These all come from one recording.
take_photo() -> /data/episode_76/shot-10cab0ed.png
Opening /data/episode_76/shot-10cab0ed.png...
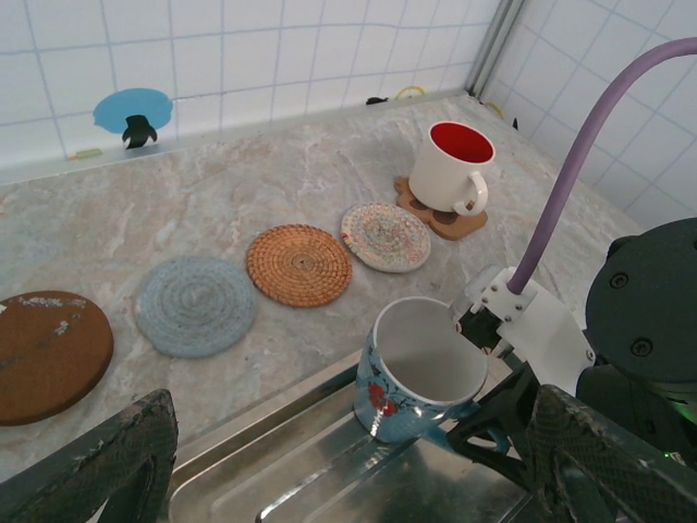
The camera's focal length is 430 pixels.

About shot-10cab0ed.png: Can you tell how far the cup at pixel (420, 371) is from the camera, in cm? 35.4 cm
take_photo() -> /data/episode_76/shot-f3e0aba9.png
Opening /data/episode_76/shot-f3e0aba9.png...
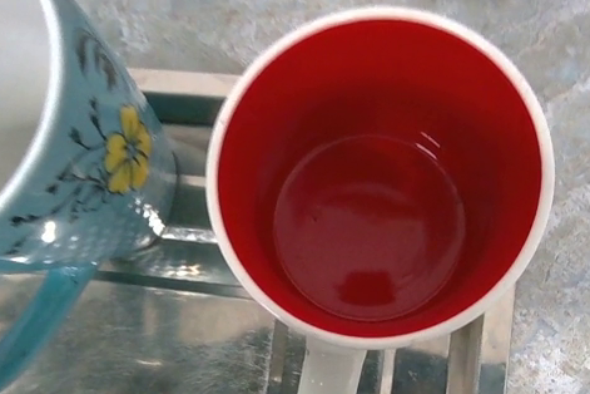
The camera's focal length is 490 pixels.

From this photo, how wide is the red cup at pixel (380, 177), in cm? 8.3 cm
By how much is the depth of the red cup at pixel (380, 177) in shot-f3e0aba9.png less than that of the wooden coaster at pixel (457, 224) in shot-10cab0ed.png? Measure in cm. 33.9 cm
